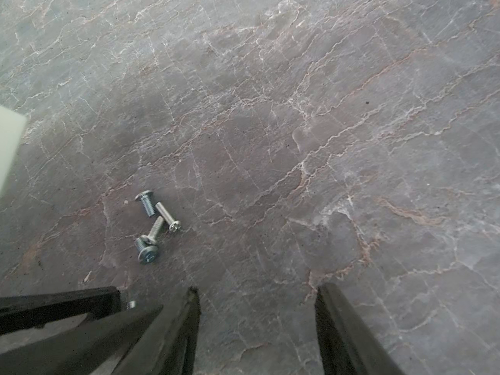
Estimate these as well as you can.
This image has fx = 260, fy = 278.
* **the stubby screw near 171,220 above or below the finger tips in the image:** above
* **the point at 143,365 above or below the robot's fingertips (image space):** below
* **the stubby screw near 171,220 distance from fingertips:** 9 cm
